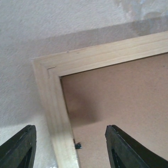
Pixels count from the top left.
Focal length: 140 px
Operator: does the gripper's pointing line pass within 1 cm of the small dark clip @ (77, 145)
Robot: no
